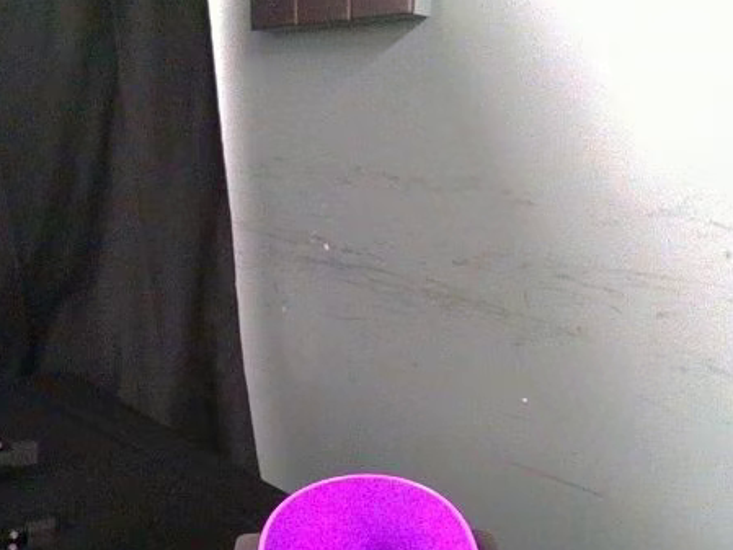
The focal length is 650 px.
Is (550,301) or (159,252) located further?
(159,252)

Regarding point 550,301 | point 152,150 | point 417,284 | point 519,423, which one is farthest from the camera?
point 152,150

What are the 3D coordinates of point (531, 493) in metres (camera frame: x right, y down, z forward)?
(0.204, 0.271, 0.792)

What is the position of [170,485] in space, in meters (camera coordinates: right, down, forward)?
(-0.201, 0.216, 0.633)

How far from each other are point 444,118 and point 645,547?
53.8 cm

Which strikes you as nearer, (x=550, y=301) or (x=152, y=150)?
(x=550, y=301)

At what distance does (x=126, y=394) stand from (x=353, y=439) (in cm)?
36.3

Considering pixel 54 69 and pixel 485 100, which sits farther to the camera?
pixel 54 69

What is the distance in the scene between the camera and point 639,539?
71.9 cm

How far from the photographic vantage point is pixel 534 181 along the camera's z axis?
0.722 meters

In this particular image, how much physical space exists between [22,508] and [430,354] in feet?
1.662

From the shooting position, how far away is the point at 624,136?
0.660 metres

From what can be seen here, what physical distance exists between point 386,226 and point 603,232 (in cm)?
27.5

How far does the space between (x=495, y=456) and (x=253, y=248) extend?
0.482m

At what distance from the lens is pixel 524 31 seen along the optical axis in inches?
27.73

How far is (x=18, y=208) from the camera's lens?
827mm

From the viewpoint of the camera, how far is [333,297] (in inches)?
36.70

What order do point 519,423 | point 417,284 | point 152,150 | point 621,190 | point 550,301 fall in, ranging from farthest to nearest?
point 152,150 > point 417,284 > point 519,423 > point 550,301 > point 621,190

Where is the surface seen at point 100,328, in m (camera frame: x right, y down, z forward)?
(-0.404, 0.081, 0.947)

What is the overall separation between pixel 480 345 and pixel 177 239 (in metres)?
0.474

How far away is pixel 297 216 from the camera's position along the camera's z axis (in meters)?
0.944

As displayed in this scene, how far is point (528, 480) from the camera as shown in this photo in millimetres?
792

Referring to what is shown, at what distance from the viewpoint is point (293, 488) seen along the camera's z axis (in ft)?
3.531
